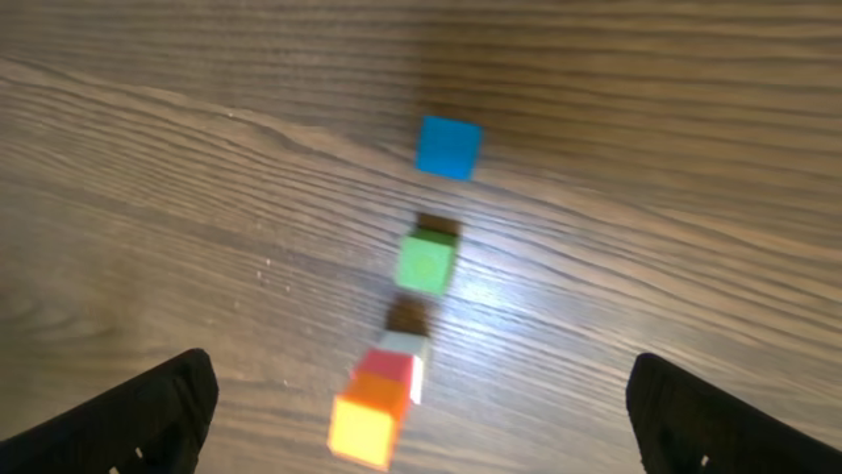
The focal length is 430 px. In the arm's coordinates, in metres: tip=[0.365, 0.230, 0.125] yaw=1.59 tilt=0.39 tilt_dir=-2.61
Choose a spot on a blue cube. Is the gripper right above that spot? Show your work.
Blue cube: pixel (451, 138)
Where the gripper would land: (474, 257)
Offset right in the image ≈ -0.011 m
Offset up in the image ≈ 0.062 m
Image right, in the arm's axes = (cos(yaw), sin(yaw)) = (cos(1.59), sin(1.59)) = (-0.019, 1.000)
Image up, in the arm's axes = (-sin(yaw), cos(yaw)) = (-1.000, -0.019)
Move = offset right × image right + offset up × image up = -0.011 × (-0.019, 1.000) + 0.062 × (-1.000, -0.019) = (-0.062, -0.012) m
Target = tip + move = (0.365, 0.230) + (-0.062, -0.012) = (0.303, 0.218) m
Distance to move = √((-0.062)² + (-0.012)²) = 0.063 m
Lined up (within 0.02 m)? 0.063 ≥ 0.02, so no
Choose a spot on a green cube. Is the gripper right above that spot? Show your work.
Green cube: pixel (428, 245)
Where the gripper would land: (474, 257)
Offset right in the image ≈ -0.021 m
Offset up in the image ≈ 0.010 m
Image right, in the arm's axes = (cos(yaw), sin(yaw)) = (cos(1.59), sin(1.59)) = (-0.019, 1.000)
Image up, in the arm's axes = (-sin(yaw), cos(yaw)) = (-1.000, -0.019)
Move = offset right × image right + offset up × image up = -0.021 × (-0.019, 1.000) + 0.010 × (-1.000, -0.019) = (-0.010, -0.021) m
Target = tip + move = (0.365, 0.230) + (-0.010, -0.021) = (0.355, 0.209) m
Distance to move = √((-0.010)² + (-0.021)²) = 0.023 m
Lined up (within 0.02 m)? 0.023 ≥ 0.02, so no
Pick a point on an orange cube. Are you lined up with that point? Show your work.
Orange cube: pixel (372, 403)
Where the gripper would land: (474, 257)
Offset right in the image ≈ -0.035 m
Offset up in the image ≈ -0.053 m
Image right, in the arm's axes = (cos(yaw), sin(yaw)) = (cos(1.59), sin(1.59)) = (-0.019, 1.000)
Image up, in the arm's axes = (-sin(yaw), cos(yaw)) = (-1.000, -0.019)
Move = offset right × image right + offset up × image up = -0.035 × (-0.019, 1.000) + (-0.053) × (-1.000, -0.019) = (0.054, -0.034) m
Target = tip + move = (0.365, 0.230) + (0.054, -0.034) = (0.419, 0.196) m
Distance to move = √(0.054² + (-0.034)²) = 0.064 m
Lined up (within 0.02 m)? 0.064 ≥ 0.02, so no
